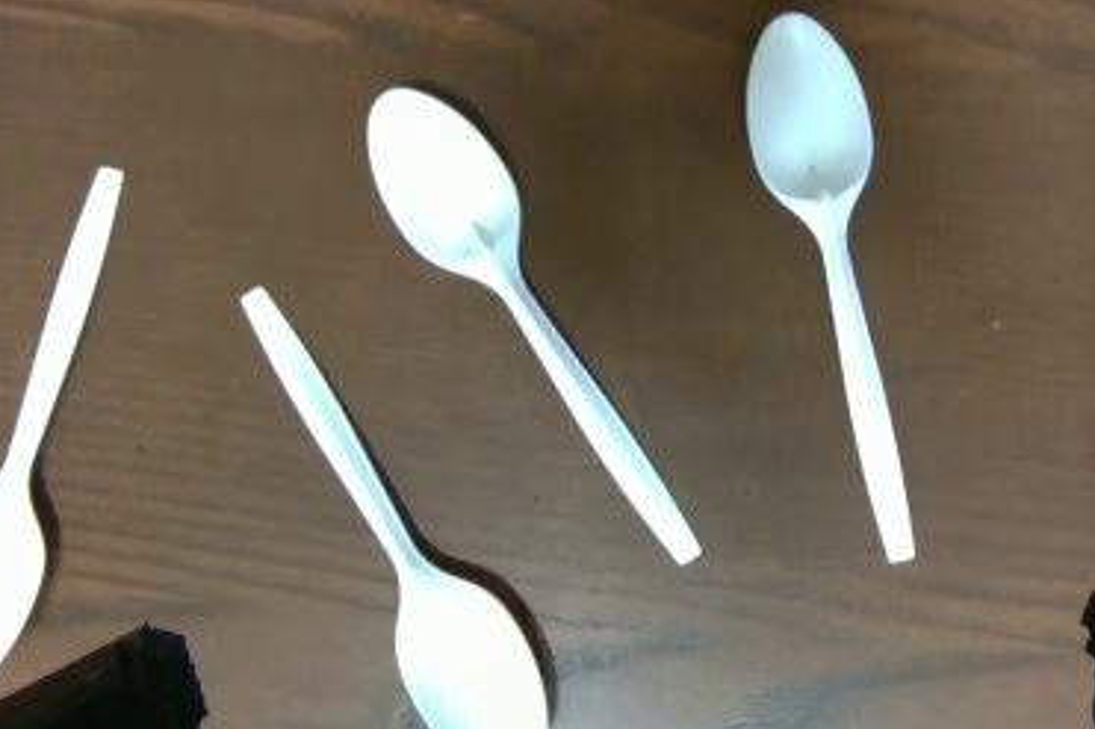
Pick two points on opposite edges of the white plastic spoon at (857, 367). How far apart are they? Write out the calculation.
Actual span ≈ 17.1 cm
Endpoints: (786, 14), (896, 561)
Span in the image = √((896 − 786)² + (561 − 14)²) = 558 px
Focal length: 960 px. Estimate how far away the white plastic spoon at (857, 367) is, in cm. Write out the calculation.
Depth = focal length × actual span ÷ span in the image = 960 × 17.1 ÷ 558 = 29.4 cm
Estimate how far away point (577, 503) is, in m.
0.295
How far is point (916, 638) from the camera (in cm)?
28.9
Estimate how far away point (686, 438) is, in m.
0.297
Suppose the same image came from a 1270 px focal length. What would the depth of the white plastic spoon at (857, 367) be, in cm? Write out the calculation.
Depth = focal length × actual span ÷ span in the image = 1270 × 17.1 ÷ 558 = 38.9 cm
